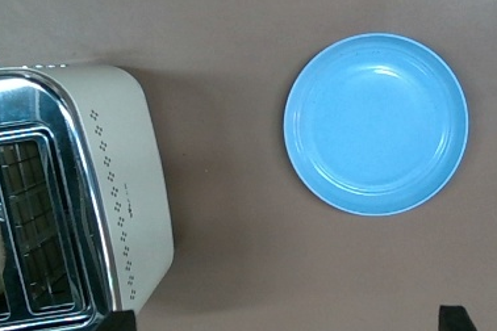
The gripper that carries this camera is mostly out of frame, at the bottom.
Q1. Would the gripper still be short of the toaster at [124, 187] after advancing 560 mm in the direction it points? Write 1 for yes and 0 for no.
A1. 0

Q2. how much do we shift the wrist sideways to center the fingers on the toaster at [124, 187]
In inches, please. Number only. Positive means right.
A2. -6.5

